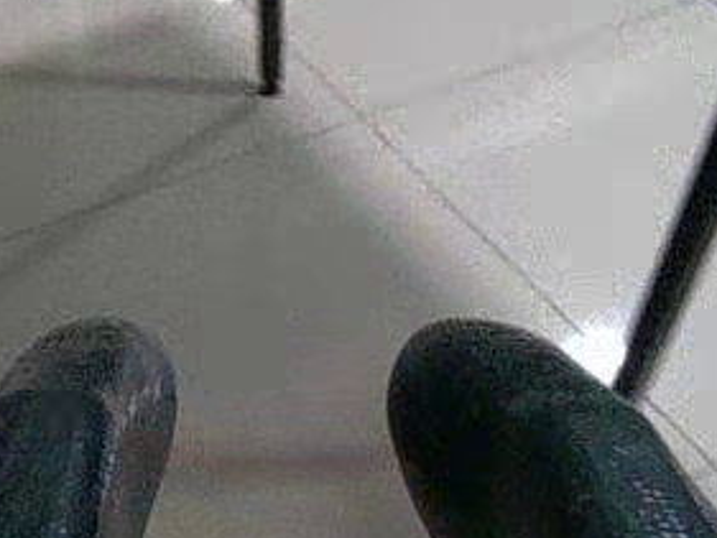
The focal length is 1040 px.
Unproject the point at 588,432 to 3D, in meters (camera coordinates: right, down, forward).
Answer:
(0.016, 0.011, 0.075)

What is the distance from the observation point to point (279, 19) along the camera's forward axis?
115.1 cm

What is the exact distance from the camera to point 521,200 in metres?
1.114

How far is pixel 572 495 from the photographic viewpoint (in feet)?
0.232

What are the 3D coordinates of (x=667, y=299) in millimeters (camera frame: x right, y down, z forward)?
(215, 22, 773)

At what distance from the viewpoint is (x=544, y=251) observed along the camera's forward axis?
3.494 ft

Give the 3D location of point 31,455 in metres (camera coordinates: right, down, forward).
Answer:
(-0.022, 0.013, 0.069)

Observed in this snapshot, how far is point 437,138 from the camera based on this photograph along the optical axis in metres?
1.177

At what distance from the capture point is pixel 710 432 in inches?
36.51

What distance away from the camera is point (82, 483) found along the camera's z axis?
68 millimetres

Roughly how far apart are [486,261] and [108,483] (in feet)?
3.237

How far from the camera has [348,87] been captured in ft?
4.049

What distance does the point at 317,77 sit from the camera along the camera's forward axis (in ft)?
4.079
